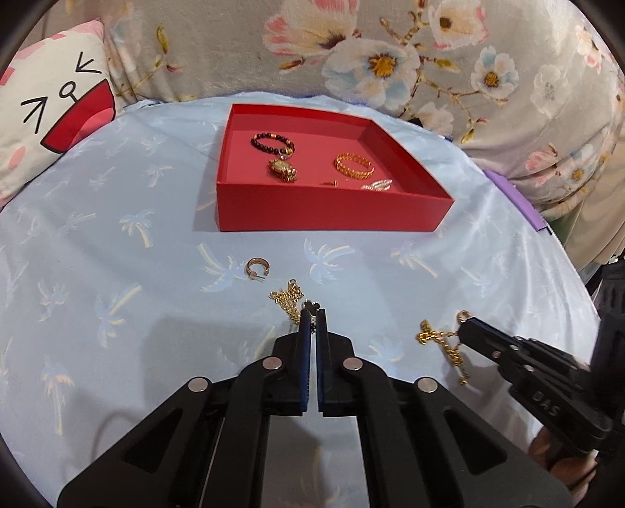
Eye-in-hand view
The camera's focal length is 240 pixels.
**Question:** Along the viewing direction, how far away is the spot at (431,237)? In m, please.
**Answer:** Around 0.255 m.

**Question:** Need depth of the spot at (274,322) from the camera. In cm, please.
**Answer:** 15.1 cm.

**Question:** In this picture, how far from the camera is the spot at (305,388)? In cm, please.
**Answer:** Its depth is about 7.2 cm.

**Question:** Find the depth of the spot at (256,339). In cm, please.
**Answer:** 14.0 cm, roughly.

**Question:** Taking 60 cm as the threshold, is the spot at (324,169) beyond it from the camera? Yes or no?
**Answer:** no

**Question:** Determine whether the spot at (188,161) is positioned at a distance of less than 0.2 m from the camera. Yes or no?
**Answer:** no

